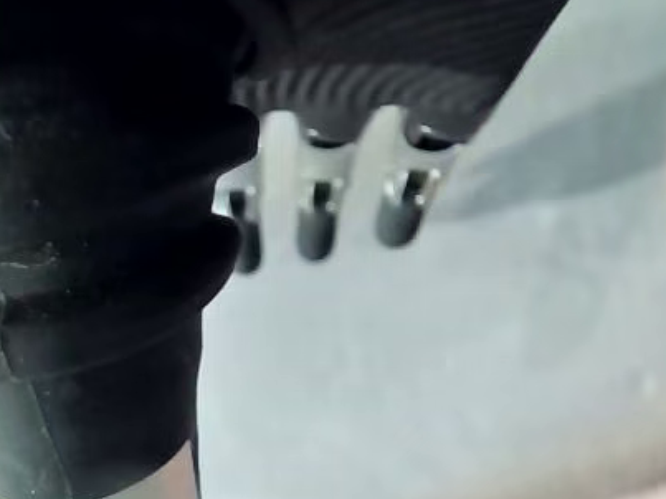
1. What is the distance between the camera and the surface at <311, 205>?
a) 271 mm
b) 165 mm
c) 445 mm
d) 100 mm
b
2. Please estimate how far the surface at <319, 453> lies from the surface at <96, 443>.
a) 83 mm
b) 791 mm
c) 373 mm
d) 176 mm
d
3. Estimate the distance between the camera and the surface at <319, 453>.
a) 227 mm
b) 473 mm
a
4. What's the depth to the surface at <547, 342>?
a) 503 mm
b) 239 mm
b
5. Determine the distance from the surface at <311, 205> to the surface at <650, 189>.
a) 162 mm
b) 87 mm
a
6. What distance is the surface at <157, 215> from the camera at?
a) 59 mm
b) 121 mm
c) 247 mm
a
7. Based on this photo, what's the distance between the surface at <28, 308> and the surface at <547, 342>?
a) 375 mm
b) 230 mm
b
